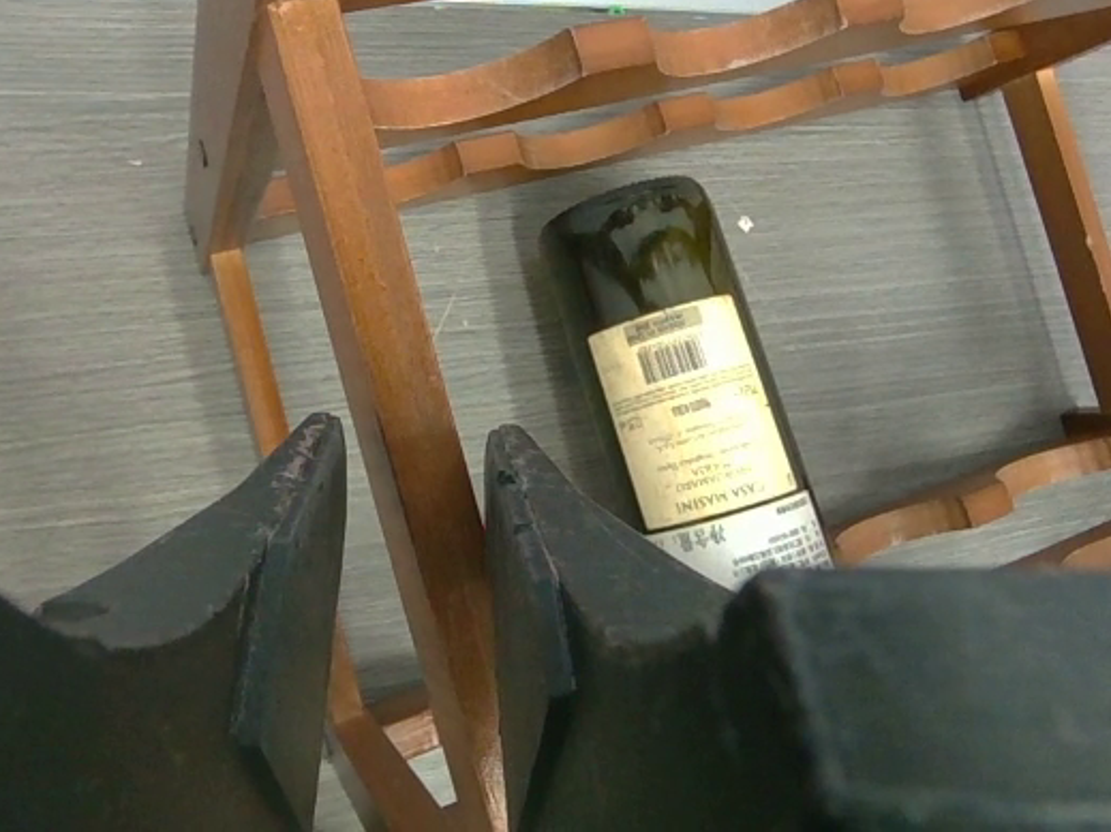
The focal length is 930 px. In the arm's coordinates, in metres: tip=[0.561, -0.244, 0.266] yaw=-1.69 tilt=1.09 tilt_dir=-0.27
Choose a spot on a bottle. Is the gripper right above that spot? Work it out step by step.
Bottle: pixel (668, 351)
Spot straight below the gripper: (410, 435)
Error right in the image ≈ 0.144 m
Error up in the image ≈ 0.045 m
Image right, in the arm's axes = (cos(yaw), sin(yaw)) = (cos(-1.69), sin(-1.69)) = (-0.119, -0.993)
Image up, in the arm's axes = (-sin(yaw), cos(yaw)) = (0.993, -0.119)
Move = error right × image right + error up × image up = 0.144 × (-0.119, -0.993) + 0.045 × (0.993, -0.119) = (0.028, -0.148) m
Target = tip + move = (0.561, -0.244) + (0.028, -0.148) = (0.589, -0.392) m
Length of the move = √(0.028² + (-0.148)²) = 0.151 m
Lined up (within 0.02 m)? 0.151 ≥ 0.02, so no
